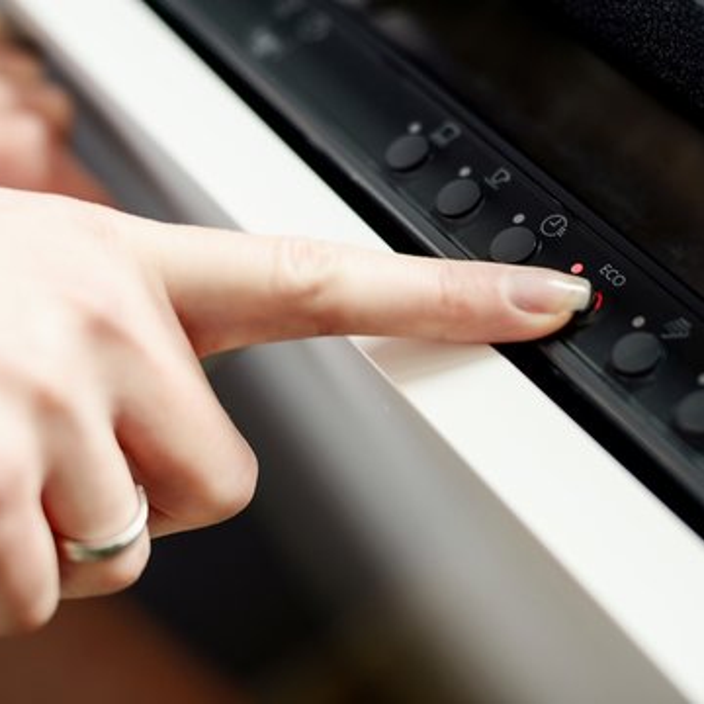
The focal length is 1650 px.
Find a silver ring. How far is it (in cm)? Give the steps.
Location: (110, 542)
Edge pixels: (69, 560), (147, 515)
Span in pixels = sqrt((147 - 69)^2 + (560 - 515)^2) = 90 px
Real span: about 1.6 cm
Distance from the camera = focal length * real span / span in pixels = 1650 * 1.6 / 90 = 29.3 cm
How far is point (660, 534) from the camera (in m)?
0.26
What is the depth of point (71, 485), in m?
0.28
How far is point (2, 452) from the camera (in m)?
0.27
